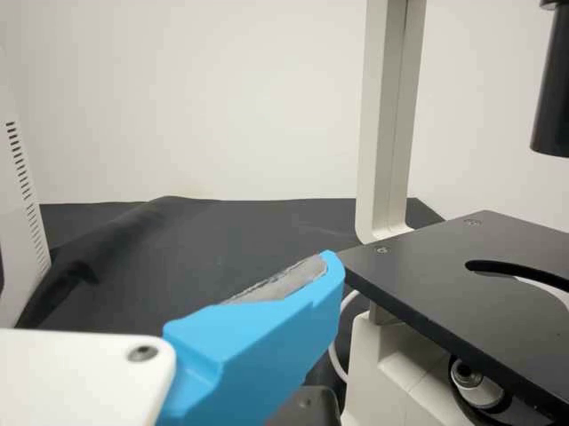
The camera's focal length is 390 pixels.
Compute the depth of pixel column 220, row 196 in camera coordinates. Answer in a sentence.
Pixel column 220, row 196 is at a depth of 102 cm.
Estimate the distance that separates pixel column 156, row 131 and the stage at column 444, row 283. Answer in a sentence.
Measured in 3D, the distance from pixel column 156, row 131 to the stage at column 444, row 283 is 87 cm.
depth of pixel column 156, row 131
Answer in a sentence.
From where the picture was taken, pixel column 156, row 131 is about 97 cm away.
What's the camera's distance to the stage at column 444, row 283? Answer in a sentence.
The camera is separated from the stage at column 444, row 283 by 24 cm.
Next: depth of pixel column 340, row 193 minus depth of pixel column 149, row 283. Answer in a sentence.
Seen from the camera, pixel column 340, row 193 lies further off than pixel column 149, row 283 by about 35 cm.
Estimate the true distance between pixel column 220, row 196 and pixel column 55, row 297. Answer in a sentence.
Taking depth into account, pixel column 220, row 196 and pixel column 55, row 297 are 50 cm apart.
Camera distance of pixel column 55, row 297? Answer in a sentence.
Relative to the camera, pixel column 55, row 297 sits at a depth of 58 cm.
